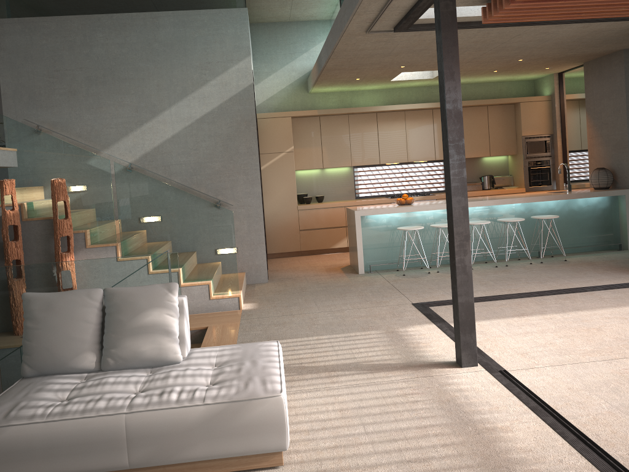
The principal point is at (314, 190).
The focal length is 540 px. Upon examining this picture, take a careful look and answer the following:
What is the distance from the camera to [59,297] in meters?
3.33

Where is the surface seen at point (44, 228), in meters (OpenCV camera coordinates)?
(-2.93, 0.42, 5.90)

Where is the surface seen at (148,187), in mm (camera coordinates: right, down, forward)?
(-1852, -30, 6072)

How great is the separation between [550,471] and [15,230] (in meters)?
5.44

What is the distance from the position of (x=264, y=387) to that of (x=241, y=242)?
4.75m

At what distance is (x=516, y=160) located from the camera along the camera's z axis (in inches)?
403

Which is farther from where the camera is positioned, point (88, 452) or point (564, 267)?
point (564, 267)

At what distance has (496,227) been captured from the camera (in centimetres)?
801

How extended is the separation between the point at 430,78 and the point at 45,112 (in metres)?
6.08

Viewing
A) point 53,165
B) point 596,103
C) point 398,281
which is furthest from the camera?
point 596,103

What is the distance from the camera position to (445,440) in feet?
9.65

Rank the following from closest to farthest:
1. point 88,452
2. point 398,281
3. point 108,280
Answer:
point 88,452, point 108,280, point 398,281

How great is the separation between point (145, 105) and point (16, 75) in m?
1.71

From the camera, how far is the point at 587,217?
8129 millimetres

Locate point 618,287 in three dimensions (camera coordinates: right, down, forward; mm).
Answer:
(3325, 1060, 5942)

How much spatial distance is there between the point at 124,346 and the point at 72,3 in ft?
18.5

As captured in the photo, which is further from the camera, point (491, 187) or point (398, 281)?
point (491, 187)

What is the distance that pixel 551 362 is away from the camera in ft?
13.1

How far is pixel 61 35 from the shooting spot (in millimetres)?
7206

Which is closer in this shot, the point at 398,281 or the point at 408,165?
the point at 398,281

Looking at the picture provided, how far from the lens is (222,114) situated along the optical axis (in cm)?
743

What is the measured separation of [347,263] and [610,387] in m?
5.24

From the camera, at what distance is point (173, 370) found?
10.4 ft
